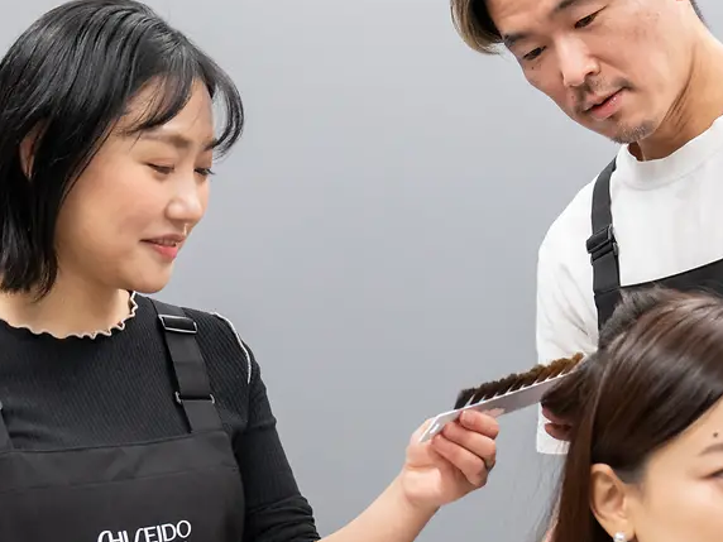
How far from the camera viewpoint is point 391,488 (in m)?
1.53

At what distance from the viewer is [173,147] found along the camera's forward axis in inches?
58.6

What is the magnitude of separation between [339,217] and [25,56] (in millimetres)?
954

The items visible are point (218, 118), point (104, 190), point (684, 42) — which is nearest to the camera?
point (104, 190)

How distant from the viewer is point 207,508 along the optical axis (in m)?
1.50

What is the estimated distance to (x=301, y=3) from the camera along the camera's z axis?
2.39 metres

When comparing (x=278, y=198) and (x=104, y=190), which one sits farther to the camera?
(x=278, y=198)

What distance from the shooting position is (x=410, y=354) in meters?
2.39

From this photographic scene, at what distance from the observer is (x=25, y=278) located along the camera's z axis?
1483 mm

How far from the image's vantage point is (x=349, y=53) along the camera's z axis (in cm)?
240

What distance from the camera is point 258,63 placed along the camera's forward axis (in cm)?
237

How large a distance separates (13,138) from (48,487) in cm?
35

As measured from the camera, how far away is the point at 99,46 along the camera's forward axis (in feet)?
4.86

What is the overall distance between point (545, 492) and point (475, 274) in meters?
0.40

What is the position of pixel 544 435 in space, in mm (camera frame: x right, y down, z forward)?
(235, 212, 1881)

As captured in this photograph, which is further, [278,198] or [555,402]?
[278,198]

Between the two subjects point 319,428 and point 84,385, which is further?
point 319,428

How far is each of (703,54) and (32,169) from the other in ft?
2.63

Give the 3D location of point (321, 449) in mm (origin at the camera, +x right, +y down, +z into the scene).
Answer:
(-65, 289, 2349)

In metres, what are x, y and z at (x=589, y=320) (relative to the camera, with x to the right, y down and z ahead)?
(0.29, 0.06, 1.90)

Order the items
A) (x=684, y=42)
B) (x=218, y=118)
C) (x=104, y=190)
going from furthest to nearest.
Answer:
(x=218, y=118)
(x=684, y=42)
(x=104, y=190)

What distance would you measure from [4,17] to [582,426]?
1.23 metres

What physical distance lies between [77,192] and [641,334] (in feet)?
1.91
